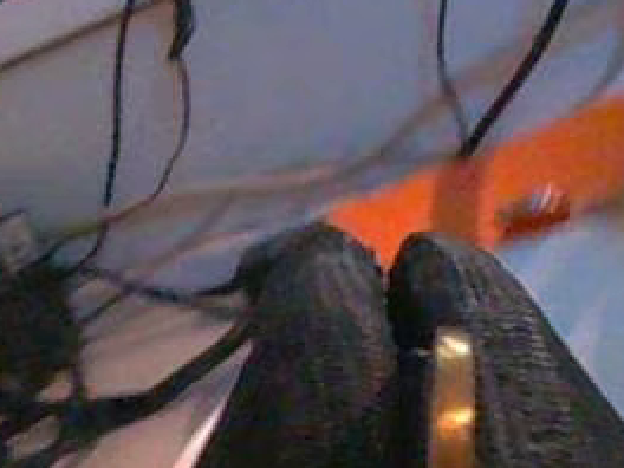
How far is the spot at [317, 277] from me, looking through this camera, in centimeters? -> Approximately 8 centimeters
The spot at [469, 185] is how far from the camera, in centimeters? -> Approximately 46 centimeters
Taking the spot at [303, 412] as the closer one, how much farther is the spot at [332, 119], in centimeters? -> Approximately 52 centimeters
